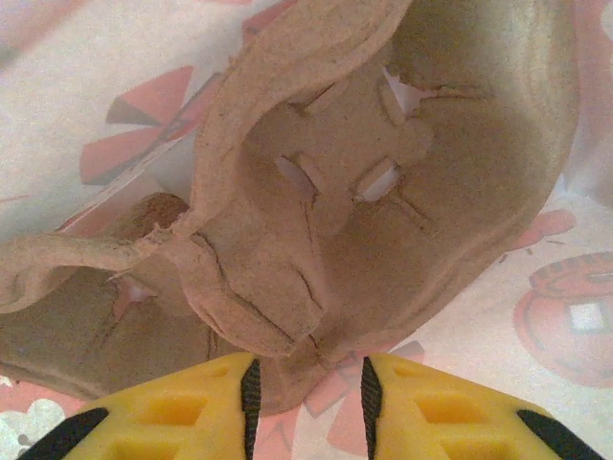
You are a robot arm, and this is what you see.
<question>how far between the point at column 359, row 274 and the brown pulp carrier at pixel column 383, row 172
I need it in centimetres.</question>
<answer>3.7 cm</answer>
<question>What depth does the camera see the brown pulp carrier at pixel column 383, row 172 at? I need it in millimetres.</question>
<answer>131 mm</answer>
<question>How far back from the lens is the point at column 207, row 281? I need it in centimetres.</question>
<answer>8.7 cm</answer>
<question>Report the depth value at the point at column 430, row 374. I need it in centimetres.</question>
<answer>7.6 cm</answer>
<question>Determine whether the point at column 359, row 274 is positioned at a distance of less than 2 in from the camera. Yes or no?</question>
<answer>no</answer>
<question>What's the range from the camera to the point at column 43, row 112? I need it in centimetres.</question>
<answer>13.8 cm</answer>
